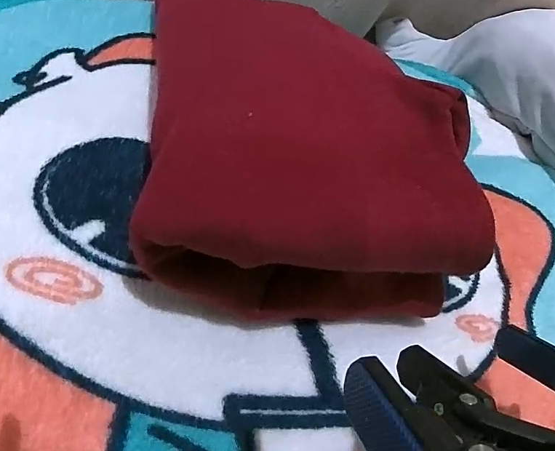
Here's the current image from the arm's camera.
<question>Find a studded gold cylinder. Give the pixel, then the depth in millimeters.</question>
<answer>I'd need a view that shows the studded gold cylinder, and this one doesn't.</answer>
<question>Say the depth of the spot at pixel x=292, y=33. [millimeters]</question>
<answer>The spot at pixel x=292, y=33 sits about 263 mm away.</answer>
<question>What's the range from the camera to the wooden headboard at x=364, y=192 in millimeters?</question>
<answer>There isn't a wooden headboard in this view.</answer>
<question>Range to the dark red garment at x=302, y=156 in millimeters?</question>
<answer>Somewhere near 184 mm.</answer>
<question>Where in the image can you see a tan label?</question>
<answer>I can't see the tan label here.</answer>
